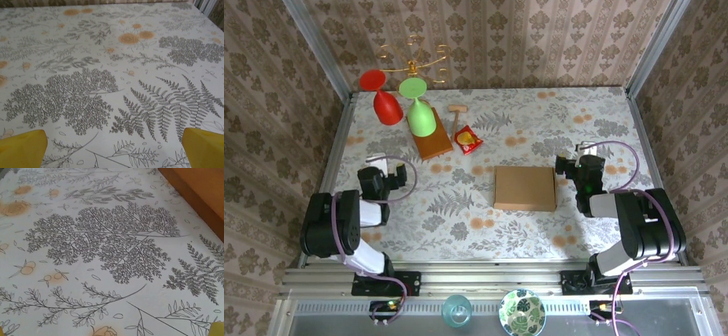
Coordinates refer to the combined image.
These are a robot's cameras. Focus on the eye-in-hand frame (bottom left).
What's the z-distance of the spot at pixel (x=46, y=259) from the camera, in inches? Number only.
7.3

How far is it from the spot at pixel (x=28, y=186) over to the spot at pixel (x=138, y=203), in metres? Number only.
0.151

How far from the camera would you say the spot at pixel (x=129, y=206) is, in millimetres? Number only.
233

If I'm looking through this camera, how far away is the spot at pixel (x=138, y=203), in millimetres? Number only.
235

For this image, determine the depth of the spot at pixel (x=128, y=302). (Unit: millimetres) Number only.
155

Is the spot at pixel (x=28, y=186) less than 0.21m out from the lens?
No.

